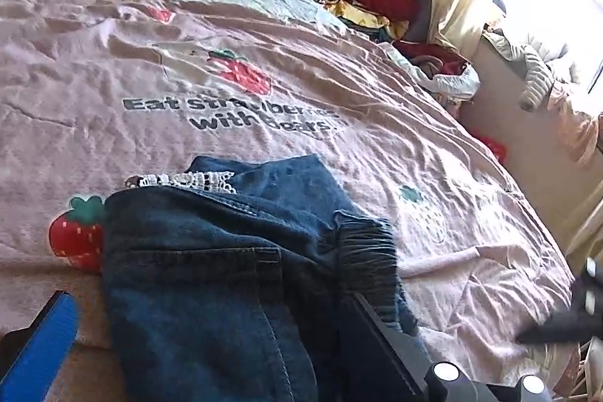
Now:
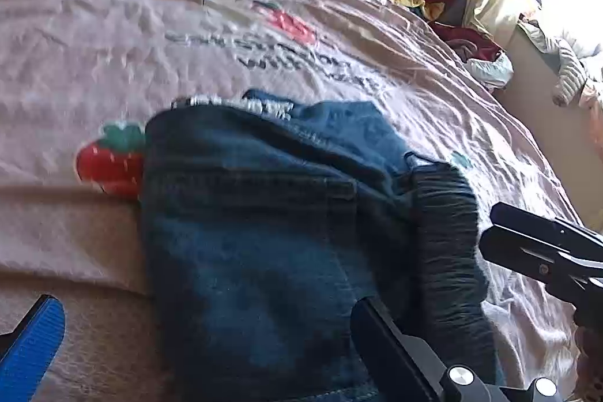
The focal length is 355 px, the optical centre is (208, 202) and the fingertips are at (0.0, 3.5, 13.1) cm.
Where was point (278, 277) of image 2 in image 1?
[214, 335]
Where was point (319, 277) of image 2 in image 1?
[249, 332]
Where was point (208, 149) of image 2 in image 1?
[154, 229]
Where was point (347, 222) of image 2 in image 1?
[274, 283]
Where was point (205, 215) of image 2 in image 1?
[153, 287]
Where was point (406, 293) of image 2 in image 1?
[329, 341]
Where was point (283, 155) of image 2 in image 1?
[218, 229]
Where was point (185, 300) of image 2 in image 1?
[141, 356]
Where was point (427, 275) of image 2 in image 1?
[348, 324]
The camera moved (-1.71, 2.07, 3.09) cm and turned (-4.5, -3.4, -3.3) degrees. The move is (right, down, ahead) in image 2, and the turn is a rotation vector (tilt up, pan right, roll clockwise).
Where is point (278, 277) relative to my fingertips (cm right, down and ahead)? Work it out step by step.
In image 1: (214, 335)
Lens distortion: small
Without the rotation = (214, 335) rotated by (4.5, 3.4, 3.3) degrees = (228, 305)
Parallax in x = 228 - 278 = -50 px
Pixels from centre = 228 - 208 = 20 px
Depth = (focal length * move right - pixels from centre * move ahead) / parallax = (355 * (-1.71) - 20 * 3.09) / (-50) = (-607.05 - 61.8) / (-50) = -668.85 / (-50) = 13.4 cm
Right of the camera = (x - centre x) * depth / focal length = (278 - 208) * 13.4 / 355 = 2.6 cm
Down from the camera = (y - centre y) * depth / focal length = (277 - 202) * 13.4 / 355 = 2.8 cm
Offset = (right, down, depth) - fingertips = (2.6, 2.8, 13.4) - (0.0, 3.5, 13.1) = (2.6, -0.7, 0.3) cm
Is that point where the fingertips would close? maybe
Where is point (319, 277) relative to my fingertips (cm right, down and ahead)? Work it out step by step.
In image 1: (249, 332)
Lens distortion: too large to triangulate
Depth: about 12.6 cm
Right of the camera: about 4.2 cm
Down from the camera: about 2.8 cm
Offset = (right, down, depth) - fingertips = (4.2, 2.8, 12.6) - (0.0, 3.5, 13.1) = (4.2, -0.7, -0.5) cm
Is that point where the fingertips would close? maybe
